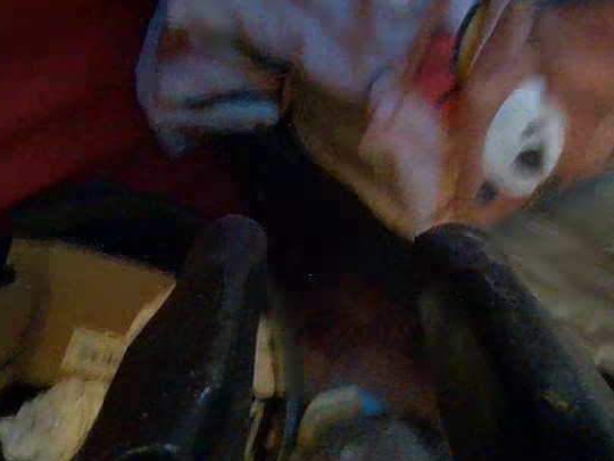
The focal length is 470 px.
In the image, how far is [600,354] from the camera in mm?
306

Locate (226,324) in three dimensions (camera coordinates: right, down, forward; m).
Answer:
(-0.012, 0.013, 0.065)

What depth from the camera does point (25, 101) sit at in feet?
0.79

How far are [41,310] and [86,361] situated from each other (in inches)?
2.25

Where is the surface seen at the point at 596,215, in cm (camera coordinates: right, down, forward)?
(14.7, -0.8, 23.1)

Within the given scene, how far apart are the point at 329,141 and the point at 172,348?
29.8cm

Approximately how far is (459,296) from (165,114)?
0.30 metres

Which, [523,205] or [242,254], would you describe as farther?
[523,205]

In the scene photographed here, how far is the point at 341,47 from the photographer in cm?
22.6

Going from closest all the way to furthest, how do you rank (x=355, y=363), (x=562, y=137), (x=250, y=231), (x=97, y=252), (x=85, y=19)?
(x=250, y=231)
(x=562, y=137)
(x=85, y=19)
(x=97, y=252)
(x=355, y=363)

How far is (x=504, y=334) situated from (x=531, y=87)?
15.8cm

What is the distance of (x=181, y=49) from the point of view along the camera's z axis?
272mm

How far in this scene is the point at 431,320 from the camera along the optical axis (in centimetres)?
8.8

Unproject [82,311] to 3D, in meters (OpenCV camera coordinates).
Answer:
(-0.175, 0.063, 0.354)

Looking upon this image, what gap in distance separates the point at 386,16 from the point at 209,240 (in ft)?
0.54

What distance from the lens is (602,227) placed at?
0.766 ft

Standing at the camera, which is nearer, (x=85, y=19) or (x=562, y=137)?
(x=562, y=137)

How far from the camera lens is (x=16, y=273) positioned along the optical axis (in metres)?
0.32

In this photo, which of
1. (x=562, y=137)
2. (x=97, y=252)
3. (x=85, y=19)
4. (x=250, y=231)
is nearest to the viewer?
(x=250, y=231)

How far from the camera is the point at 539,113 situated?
187 mm

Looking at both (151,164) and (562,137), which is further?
(151,164)

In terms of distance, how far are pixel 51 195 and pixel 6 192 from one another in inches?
1.36

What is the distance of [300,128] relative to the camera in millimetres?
365
